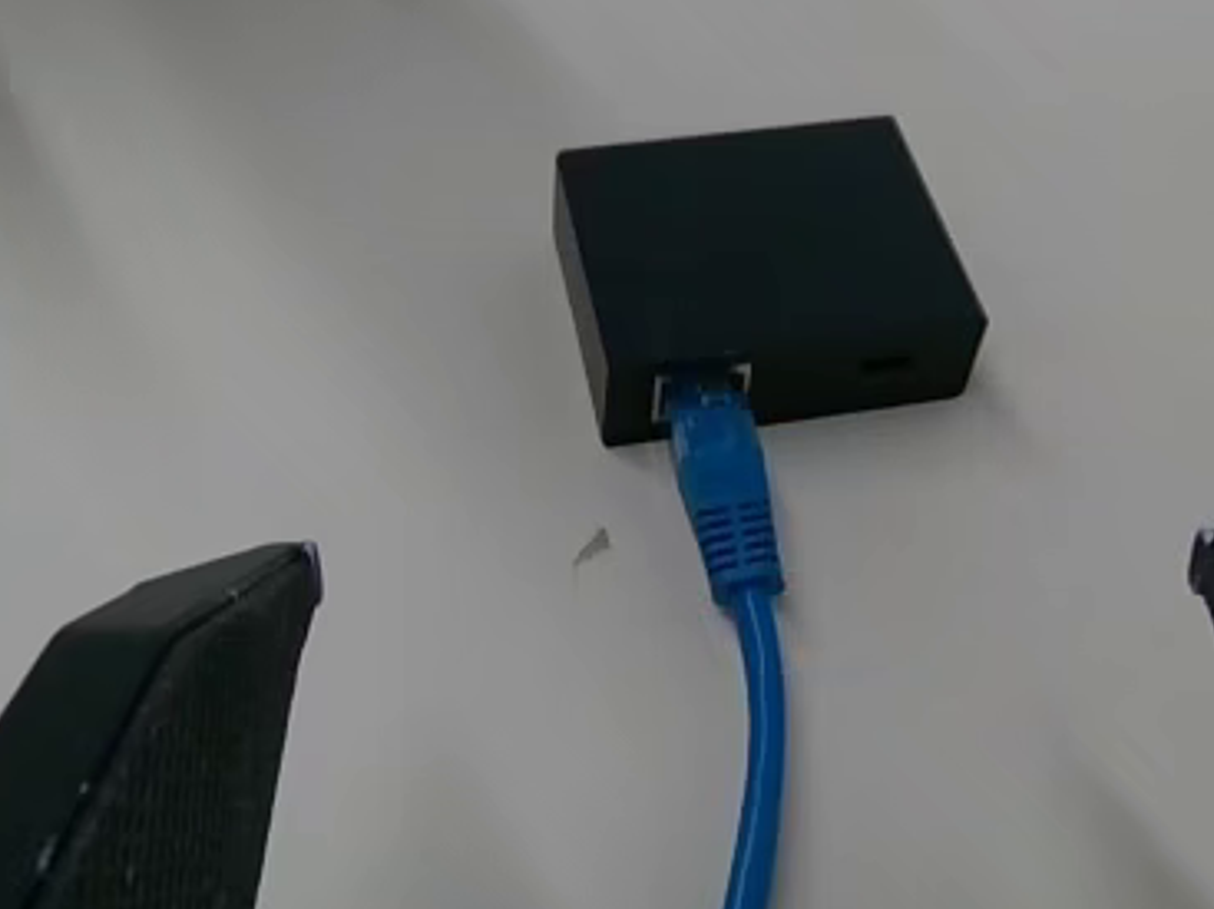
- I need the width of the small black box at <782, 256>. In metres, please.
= 0.057
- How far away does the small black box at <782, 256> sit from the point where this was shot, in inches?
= 7.5
